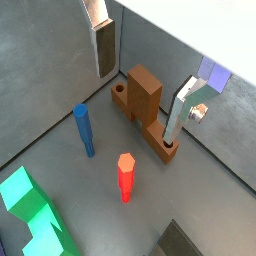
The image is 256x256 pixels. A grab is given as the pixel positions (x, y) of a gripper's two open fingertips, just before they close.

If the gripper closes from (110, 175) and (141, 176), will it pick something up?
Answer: Yes

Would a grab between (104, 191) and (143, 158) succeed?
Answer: Yes

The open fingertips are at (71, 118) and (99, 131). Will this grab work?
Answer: Yes

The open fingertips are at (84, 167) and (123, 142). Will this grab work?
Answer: No

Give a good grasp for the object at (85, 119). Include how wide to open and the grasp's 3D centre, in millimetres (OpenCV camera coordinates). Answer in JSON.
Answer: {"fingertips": [[71, 131], [96, 121]], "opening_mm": 44, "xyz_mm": [-69, -3, 266]}

